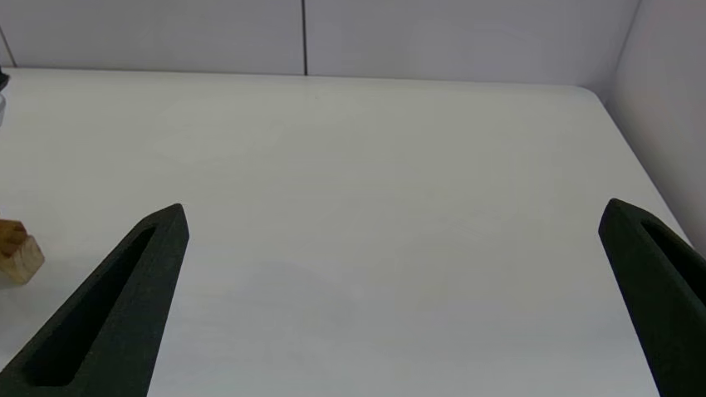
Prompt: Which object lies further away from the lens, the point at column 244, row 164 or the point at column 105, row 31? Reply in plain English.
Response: The point at column 105, row 31 is further away.

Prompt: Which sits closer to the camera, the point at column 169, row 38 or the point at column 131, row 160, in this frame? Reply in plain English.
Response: Going with the point at column 131, row 160.

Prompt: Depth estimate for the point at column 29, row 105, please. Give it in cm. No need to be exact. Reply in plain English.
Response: That's 64 cm.

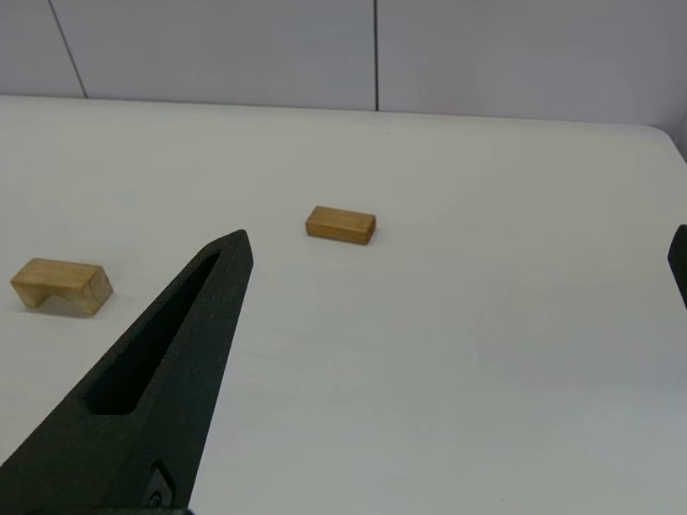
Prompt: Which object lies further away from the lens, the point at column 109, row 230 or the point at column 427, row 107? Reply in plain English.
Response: The point at column 427, row 107 is further away.

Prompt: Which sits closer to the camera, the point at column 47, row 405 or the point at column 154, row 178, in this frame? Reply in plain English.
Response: Going with the point at column 47, row 405.

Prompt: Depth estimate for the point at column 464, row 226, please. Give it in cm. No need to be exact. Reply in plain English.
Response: That's 50 cm.

